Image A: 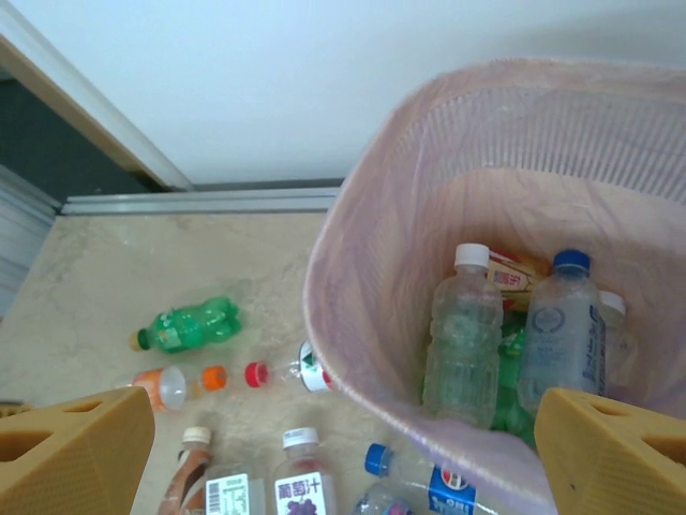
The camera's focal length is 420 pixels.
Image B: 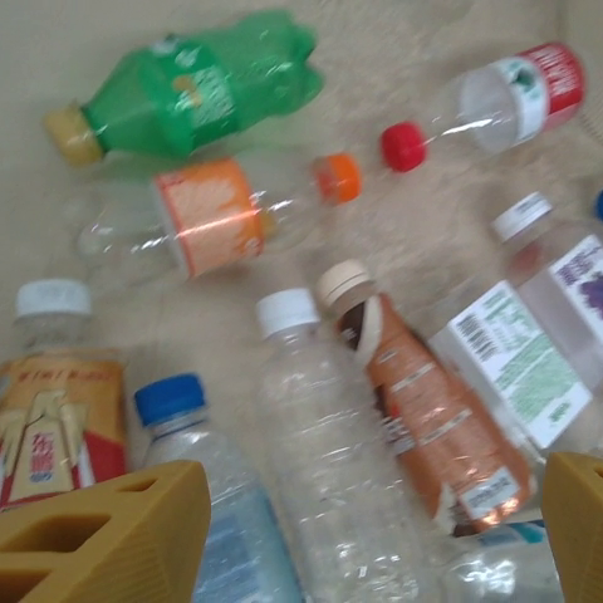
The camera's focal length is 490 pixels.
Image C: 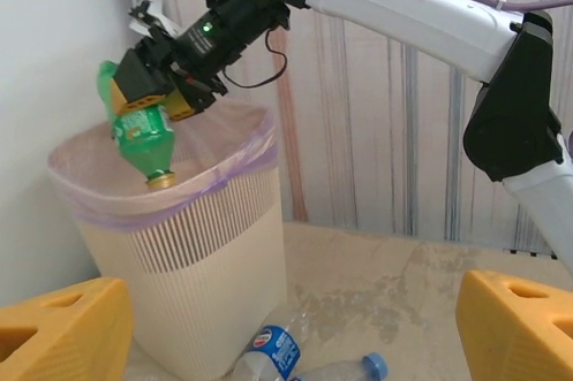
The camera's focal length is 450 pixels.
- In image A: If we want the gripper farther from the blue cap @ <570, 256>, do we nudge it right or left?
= left
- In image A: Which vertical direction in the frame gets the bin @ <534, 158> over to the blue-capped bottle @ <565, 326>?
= down
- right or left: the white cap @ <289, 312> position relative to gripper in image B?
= left
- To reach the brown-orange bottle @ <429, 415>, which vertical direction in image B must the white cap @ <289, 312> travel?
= down
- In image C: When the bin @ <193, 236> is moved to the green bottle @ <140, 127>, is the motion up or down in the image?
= up
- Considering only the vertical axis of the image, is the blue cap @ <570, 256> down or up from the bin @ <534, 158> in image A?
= down
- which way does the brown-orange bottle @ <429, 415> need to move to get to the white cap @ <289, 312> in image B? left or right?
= left
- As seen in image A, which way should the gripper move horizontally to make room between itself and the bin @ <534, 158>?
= left
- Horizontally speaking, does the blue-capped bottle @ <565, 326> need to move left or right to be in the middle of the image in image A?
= left
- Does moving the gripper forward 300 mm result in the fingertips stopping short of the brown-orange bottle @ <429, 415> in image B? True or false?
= false
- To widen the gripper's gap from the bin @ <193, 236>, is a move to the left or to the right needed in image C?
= right
